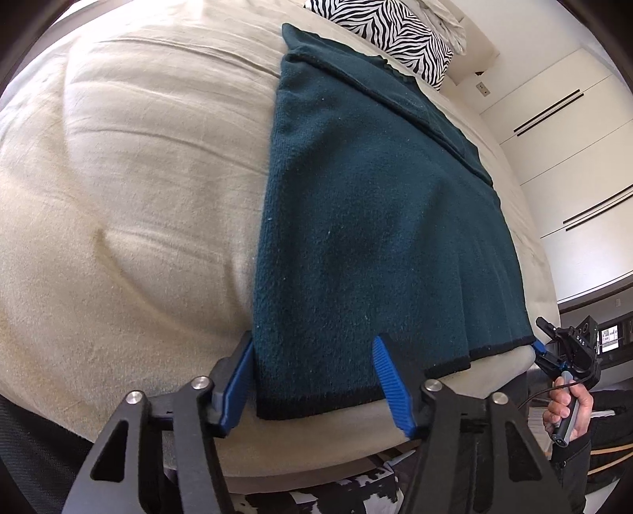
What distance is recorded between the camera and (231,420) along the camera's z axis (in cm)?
6.5

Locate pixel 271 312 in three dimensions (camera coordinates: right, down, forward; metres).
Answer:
(-0.021, 0.018, 0.108)

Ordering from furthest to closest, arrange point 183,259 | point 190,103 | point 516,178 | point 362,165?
point 516,178, point 362,165, point 190,103, point 183,259

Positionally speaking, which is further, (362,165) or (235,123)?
(362,165)

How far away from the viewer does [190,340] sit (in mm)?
88

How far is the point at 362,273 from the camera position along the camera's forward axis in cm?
14.4

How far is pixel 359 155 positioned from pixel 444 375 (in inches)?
7.41

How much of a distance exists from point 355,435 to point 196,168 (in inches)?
6.73

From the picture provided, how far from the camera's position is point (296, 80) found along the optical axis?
0.18 metres

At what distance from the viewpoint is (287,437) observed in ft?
0.31

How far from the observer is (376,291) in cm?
14.4

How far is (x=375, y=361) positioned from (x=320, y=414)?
0.04m

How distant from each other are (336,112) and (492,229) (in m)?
0.30

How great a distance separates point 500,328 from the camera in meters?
0.23

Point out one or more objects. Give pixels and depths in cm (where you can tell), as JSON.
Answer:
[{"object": "beige bed cover", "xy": [131, 206], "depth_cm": 8.9}, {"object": "dark teal knitted garment", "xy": [367, 221], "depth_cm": 15.9}, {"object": "zebra-print pillow", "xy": [400, 35]}]

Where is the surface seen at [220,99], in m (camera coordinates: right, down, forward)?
(-0.070, -0.127, 0.132)

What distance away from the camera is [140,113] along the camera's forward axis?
3.84 inches
